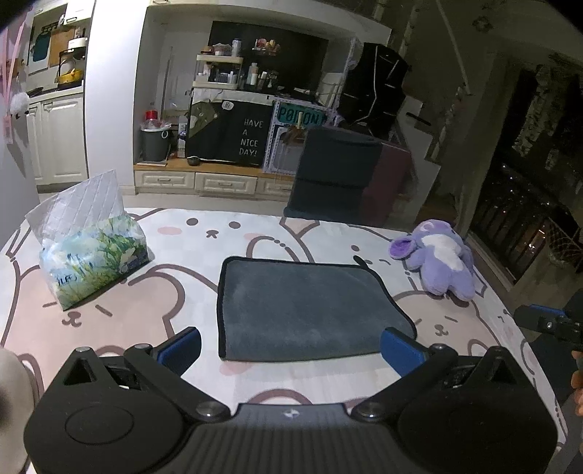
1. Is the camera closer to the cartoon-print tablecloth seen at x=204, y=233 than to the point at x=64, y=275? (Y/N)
N
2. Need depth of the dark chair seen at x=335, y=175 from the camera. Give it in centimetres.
around 120 cm
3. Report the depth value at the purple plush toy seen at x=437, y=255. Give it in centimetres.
around 53 cm
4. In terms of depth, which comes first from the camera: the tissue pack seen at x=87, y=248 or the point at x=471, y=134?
the tissue pack seen at x=87, y=248
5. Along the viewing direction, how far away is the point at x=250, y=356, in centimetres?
around 32 cm
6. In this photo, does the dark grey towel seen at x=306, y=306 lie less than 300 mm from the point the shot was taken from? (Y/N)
N
